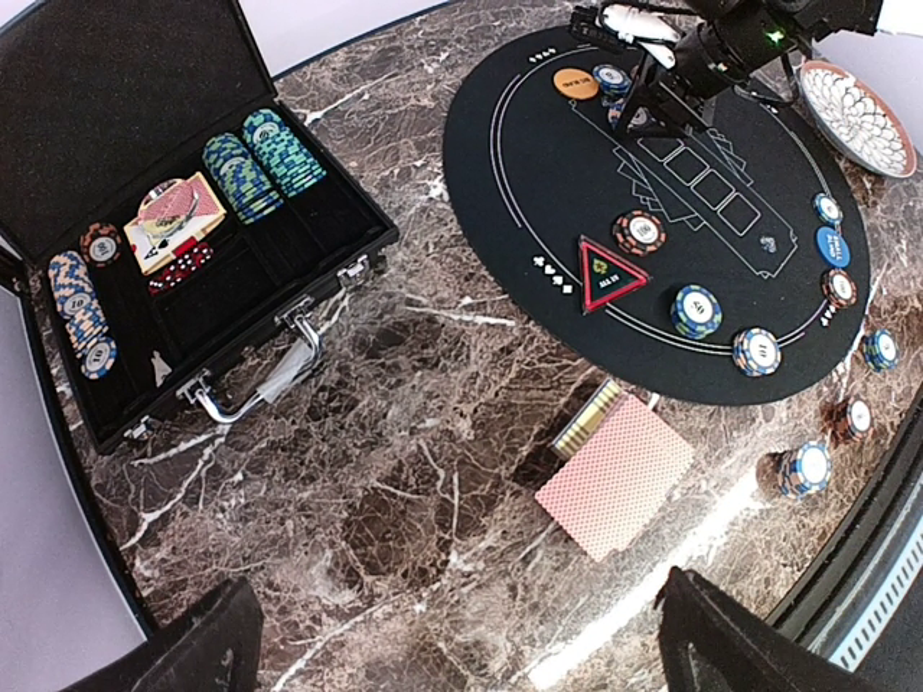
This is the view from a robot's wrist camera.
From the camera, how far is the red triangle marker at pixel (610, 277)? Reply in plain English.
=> That's 386 millimeters.
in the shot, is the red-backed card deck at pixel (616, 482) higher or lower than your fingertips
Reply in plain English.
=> The red-backed card deck at pixel (616, 482) is higher in the shot.
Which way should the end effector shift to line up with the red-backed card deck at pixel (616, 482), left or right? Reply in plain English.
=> I'm going with right.
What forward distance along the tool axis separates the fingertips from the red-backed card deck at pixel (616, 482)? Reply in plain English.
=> Close to 180 millimeters.
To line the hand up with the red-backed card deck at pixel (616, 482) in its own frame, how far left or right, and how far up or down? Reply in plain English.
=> Shift 106 millimeters right and 116 millimeters down.
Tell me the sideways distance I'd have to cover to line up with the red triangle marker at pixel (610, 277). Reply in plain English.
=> Around 128 millimeters right.
